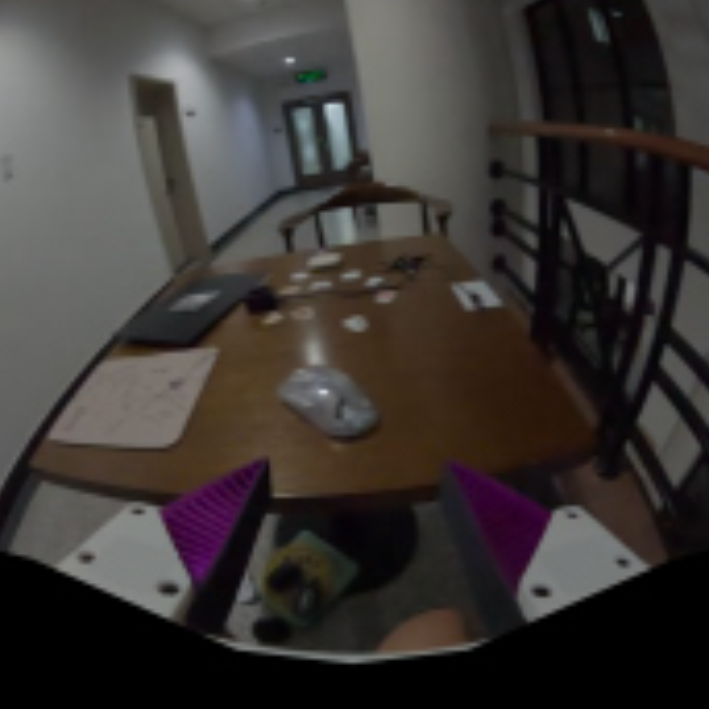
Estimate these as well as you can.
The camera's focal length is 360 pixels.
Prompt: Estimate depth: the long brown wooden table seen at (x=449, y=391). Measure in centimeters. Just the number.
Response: 39

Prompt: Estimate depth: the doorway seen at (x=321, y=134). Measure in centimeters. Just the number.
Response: 599

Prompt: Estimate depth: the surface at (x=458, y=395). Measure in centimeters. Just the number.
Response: 38

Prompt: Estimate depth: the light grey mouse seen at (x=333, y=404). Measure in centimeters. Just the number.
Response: 36

